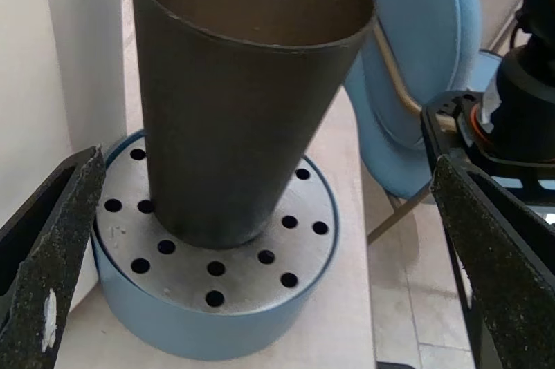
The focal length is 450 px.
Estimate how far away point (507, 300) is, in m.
0.086
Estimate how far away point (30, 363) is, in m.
0.079
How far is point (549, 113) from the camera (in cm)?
35.7
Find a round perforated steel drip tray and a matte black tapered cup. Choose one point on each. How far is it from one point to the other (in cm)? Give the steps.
Round perforated steel drip tray: at (177, 286), depth ≈ 19.0 cm
Matte black tapered cup: at (254, 11), depth ≈ 17.8 cm
Difference in the image plane ≈ 11.6 cm
Depth difference = 19.0 - 17.8 = 1.2 cm
Straight-line distance = √(difference in the image plane² + depth difference²) = √(11.6² + 1.2²) = 11.7 cm
